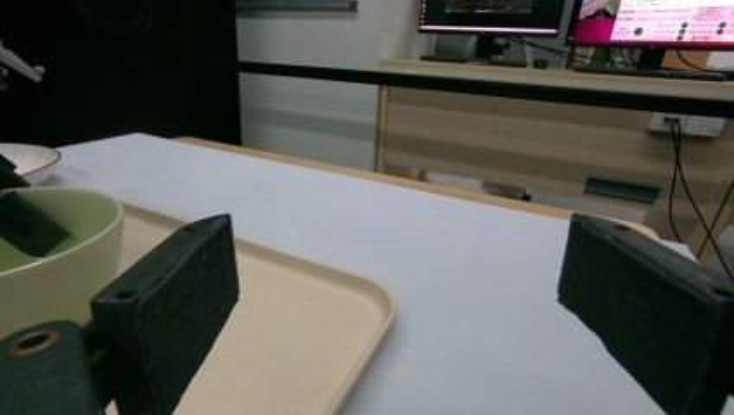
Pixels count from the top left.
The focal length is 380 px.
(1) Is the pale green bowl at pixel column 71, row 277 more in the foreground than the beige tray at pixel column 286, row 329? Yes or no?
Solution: Yes.
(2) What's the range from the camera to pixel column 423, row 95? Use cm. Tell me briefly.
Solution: Depth: 137.9cm.
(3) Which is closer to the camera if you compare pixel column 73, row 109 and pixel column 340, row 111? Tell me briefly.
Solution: Looks like pixel column 73, row 109.
